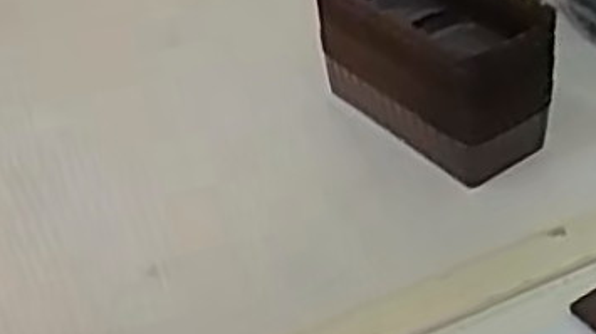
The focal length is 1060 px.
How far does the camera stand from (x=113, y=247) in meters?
0.475

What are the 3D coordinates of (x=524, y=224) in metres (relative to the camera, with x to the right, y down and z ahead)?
(0.099, 0.025, 0.462)

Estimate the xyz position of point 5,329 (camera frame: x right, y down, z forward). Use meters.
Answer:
(-0.122, 0.068, 0.446)

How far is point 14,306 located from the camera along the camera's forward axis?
45.4 centimetres

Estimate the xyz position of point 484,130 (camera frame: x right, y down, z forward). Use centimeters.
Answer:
(8.1, -1.6, 45.7)

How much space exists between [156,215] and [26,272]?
0.062 meters

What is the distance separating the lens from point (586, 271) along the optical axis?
17.14 inches

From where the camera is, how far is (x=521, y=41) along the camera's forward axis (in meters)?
0.436

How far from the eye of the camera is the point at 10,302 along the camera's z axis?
1.494ft

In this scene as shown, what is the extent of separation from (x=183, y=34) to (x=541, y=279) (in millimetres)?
394

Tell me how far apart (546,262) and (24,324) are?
22.0 centimetres

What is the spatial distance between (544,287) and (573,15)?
0.191m

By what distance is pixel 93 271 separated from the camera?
1.522 ft

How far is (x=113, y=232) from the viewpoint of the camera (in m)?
0.482

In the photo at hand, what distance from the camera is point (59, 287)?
460mm

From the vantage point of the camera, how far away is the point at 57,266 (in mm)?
469
